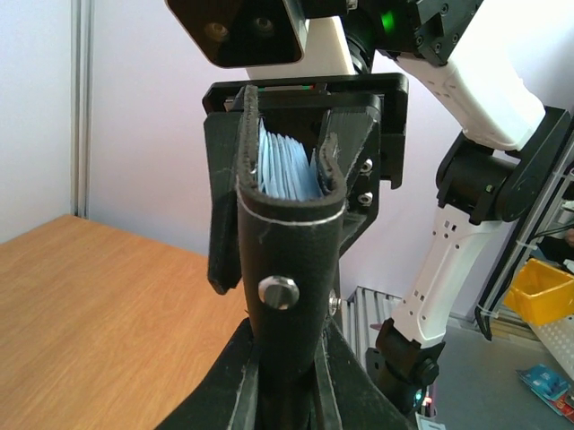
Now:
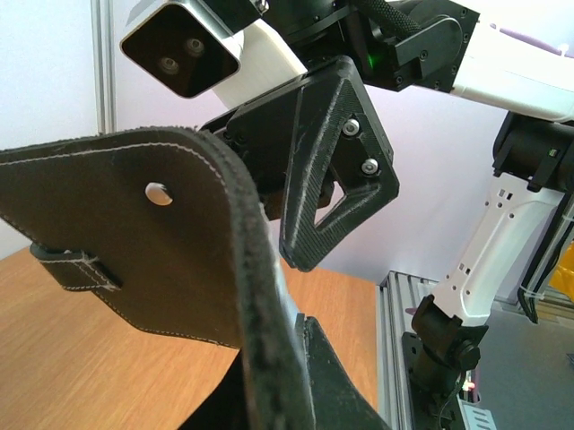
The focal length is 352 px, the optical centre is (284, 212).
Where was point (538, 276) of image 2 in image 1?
[494, 295]
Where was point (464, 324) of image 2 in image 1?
[422, 347]
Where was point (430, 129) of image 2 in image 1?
hidden
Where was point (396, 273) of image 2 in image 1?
[363, 289]
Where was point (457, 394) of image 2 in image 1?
[416, 410]
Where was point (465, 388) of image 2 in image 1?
[423, 403]
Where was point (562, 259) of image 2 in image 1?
[515, 280]
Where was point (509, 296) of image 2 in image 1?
[468, 314]
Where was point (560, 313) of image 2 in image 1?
[512, 330]
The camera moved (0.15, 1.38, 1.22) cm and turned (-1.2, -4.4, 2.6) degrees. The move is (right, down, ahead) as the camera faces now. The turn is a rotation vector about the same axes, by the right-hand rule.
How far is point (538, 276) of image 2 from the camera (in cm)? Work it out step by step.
In image 1: (494, 295)
Lens distortion: small
With the camera's turn undone = (494, 295) rotated by (1.2, 4.4, -2.6) degrees = (535, 281)
Shift in y = 281 - 276 = 5 px, too small to triangulate
Depth ~ 72.6 cm
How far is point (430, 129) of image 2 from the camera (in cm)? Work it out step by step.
In image 1: hidden, so can't triangulate
Depth ~ 69.2 cm
